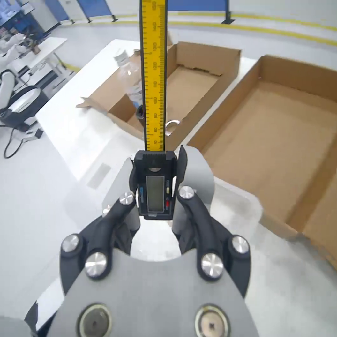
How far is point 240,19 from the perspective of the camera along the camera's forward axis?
1.871 meters

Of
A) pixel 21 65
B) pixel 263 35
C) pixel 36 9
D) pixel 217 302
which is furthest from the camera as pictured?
pixel 36 9

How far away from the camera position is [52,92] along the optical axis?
7.903ft

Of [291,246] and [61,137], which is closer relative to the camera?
[291,246]

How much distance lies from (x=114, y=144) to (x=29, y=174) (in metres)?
2.016

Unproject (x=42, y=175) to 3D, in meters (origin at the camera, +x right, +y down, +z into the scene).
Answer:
(-1.395, 0.088, 1.556)

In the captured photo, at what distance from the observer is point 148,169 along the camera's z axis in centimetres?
11.6

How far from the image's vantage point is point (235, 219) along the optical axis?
287mm

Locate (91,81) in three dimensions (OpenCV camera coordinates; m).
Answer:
(-0.354, -0.402, 0.652)

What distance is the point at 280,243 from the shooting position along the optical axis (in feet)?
0.840

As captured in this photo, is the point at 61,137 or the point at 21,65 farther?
the point at 21,65

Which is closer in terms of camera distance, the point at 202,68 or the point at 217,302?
the point at 217,302

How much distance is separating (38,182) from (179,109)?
184.1 cm

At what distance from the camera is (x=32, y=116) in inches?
77.60

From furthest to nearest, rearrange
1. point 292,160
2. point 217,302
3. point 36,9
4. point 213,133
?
1. point 36,9
2. point 213,133
3. point 292,160
4. point 217,302

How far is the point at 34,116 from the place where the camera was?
199.0 centimetres

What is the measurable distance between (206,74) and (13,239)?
80.91 inches

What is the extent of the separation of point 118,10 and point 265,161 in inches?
186.03

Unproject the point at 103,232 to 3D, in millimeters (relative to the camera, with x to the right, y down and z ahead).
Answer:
(-30, 29, 67)

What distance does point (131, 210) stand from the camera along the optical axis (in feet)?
0.279

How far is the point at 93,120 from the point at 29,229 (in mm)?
1490

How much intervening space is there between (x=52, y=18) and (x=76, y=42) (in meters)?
3.473

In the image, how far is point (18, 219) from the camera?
1.376 metres
